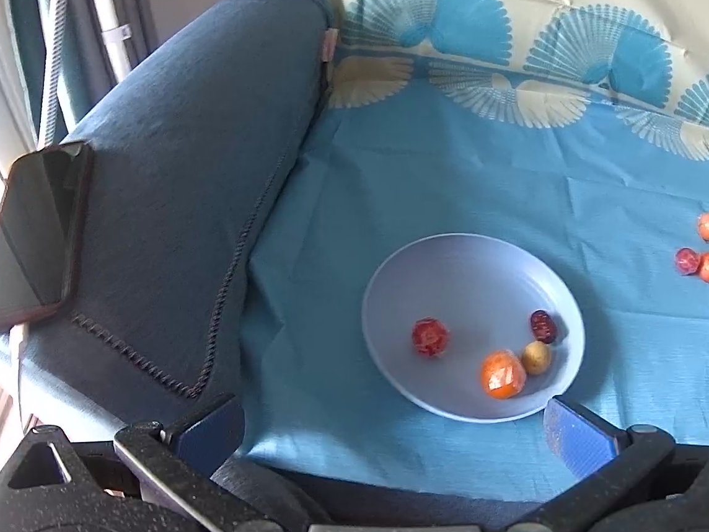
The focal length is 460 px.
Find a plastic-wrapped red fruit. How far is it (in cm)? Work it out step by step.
Pixel: (429, 336)
Opposite edges: (425, 355), (434, 318)
Apparent span = sqrt((434 - 425)**2 + (355 - 318)**2) = 38 px
Real span ~ 3.1 cm
Distance = focal length * real span / apparent span = 460 * 3.1 / 38 = 37.5 cm
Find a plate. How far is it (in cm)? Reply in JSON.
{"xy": [481, 285], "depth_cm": 42.9}
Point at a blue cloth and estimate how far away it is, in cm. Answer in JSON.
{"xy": [691, 358], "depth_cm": 39.6}
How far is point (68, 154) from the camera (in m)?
0.271
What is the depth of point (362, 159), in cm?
55.2
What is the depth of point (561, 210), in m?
0.520
